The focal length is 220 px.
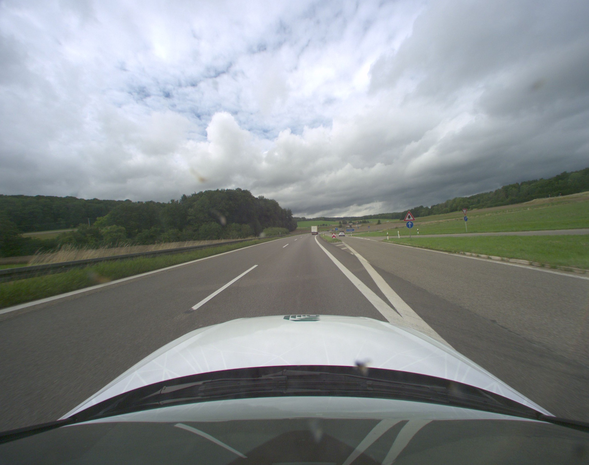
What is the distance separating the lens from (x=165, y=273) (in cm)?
854

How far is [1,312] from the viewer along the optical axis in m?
4.47

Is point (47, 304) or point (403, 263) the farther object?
point (403, 263)

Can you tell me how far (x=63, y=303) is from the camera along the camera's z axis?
16.5ft

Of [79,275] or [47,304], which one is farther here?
[79,275]

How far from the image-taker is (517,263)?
29.0 feet

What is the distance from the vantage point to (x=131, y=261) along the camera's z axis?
841 centimetres

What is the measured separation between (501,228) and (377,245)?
21206 millimetres

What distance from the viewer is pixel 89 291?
598 cm

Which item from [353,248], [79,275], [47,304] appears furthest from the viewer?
[353,248]

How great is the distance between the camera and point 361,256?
13.0 m

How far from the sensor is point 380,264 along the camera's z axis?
968 cm

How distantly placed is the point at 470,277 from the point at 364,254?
7.51 meters

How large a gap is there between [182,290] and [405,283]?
6.14 m

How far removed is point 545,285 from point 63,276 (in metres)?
12.8

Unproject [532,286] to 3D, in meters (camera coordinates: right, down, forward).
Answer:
(5.90, 1.38, 5.58)

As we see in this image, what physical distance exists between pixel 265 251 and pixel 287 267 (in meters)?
8.12

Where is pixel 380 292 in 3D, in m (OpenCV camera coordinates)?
(2.01, 1.49, 5.44)

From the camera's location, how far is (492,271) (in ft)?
24.6

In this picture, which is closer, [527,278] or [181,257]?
[527,278]

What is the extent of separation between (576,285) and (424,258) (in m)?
5.55

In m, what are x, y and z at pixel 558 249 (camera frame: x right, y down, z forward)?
(11.10, 0.79, 9.41)

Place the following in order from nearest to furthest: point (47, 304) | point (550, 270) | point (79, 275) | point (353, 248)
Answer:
point (47, 304)
point (79, 275)
point (550, 270)
point (353, 248)
